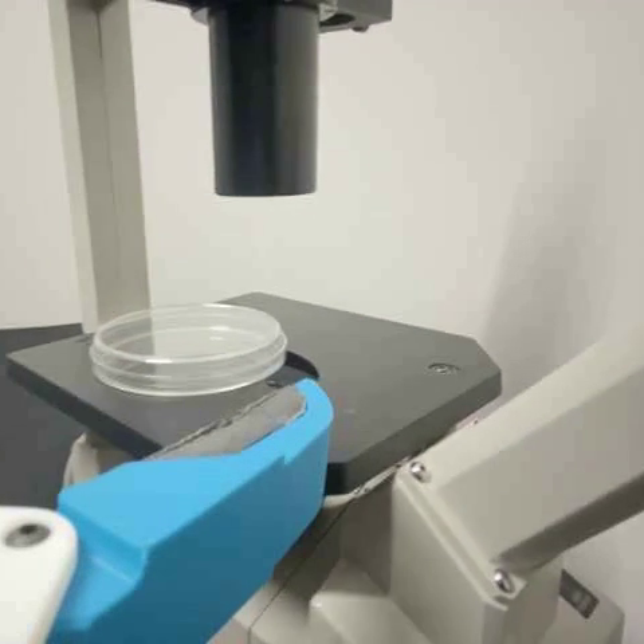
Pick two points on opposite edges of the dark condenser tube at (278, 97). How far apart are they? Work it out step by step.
True span ≈ 4.3 cm
Edges: (212, 97), (315, 97)
Apparent span = 315 - 212 = 103 px
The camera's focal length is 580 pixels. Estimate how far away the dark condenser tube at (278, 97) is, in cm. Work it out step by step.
Distance from the camera = focal length × true span / apparent span = 580 × 4.3 / 103 = 24.2 cm
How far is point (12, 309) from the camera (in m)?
1.036
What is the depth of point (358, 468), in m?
0.190
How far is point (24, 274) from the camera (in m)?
1.019
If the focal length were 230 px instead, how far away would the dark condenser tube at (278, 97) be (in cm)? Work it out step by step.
Distance from the camera = focal length × true span / apparent span = 230 × 4.3 / 103 = 9.6 cm
